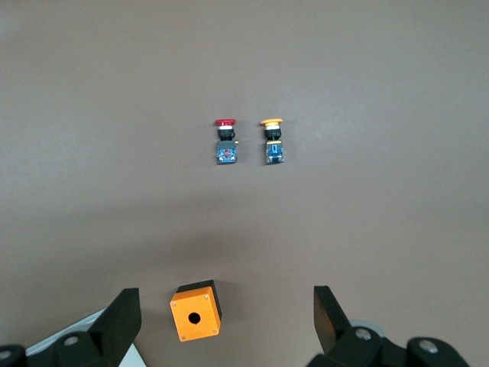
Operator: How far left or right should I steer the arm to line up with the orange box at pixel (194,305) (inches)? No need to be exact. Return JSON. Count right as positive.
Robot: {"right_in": -3}
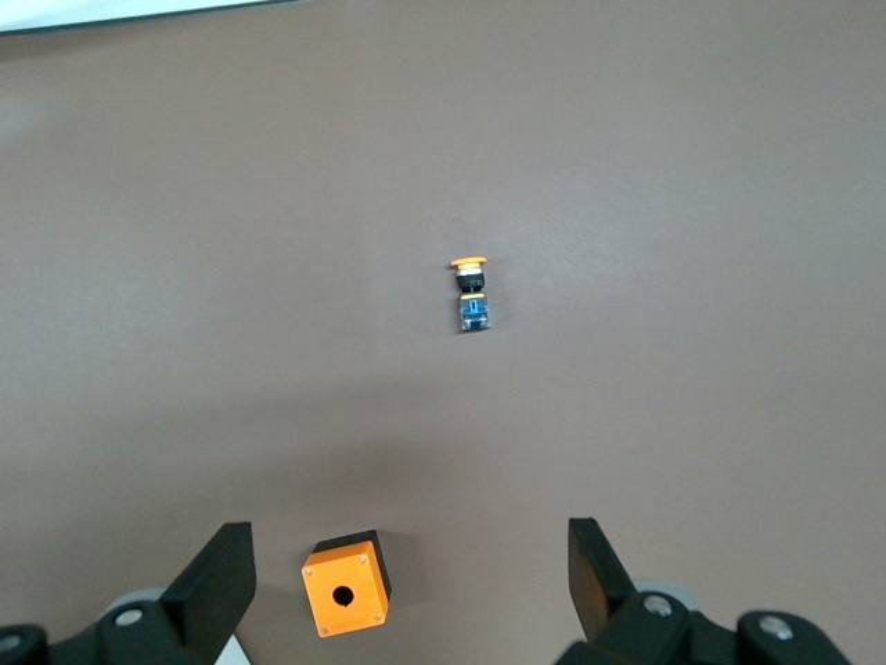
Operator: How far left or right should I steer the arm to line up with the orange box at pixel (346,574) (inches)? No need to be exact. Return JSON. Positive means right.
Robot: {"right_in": -3}
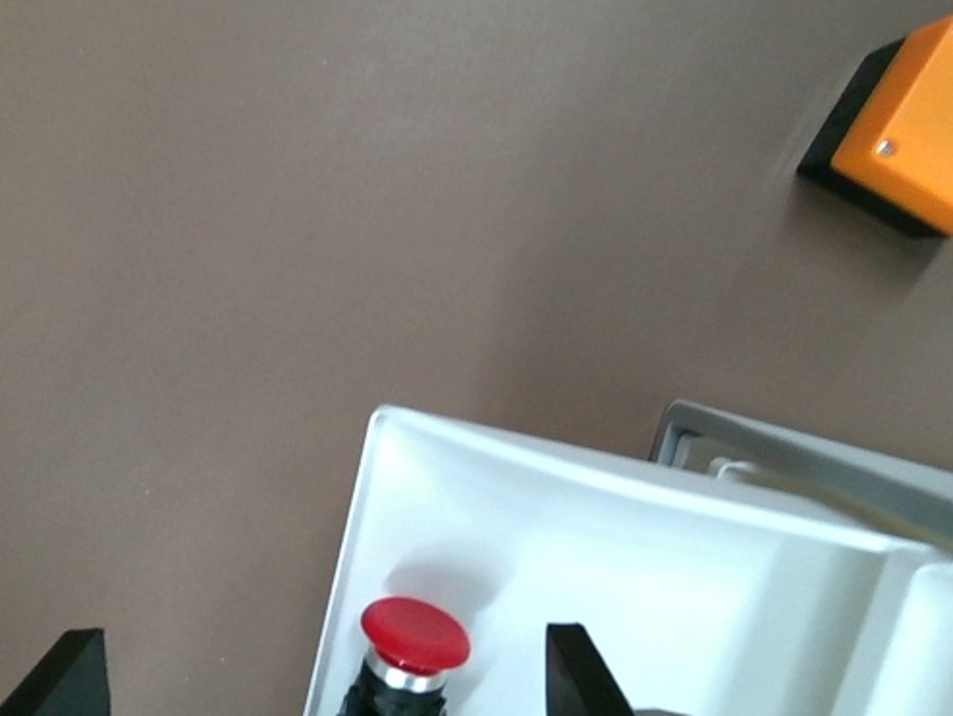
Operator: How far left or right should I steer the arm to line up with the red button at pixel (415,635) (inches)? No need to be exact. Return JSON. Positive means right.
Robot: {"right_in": 1}
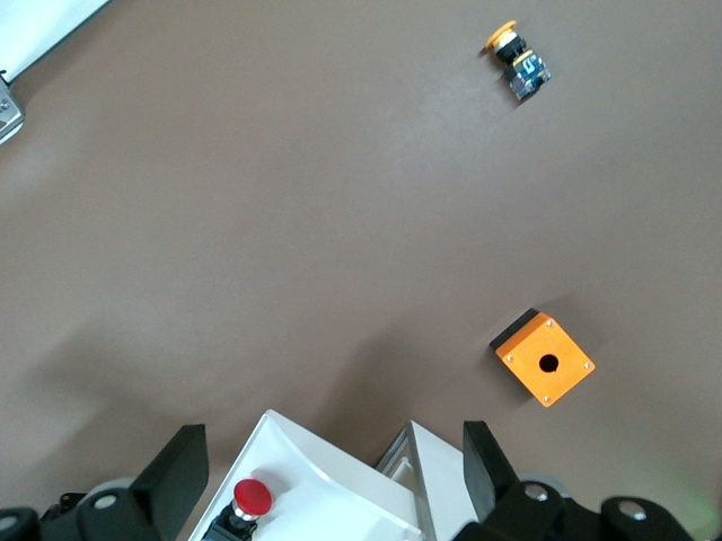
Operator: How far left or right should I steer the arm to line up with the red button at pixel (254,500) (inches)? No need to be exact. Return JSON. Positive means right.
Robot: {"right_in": -3}
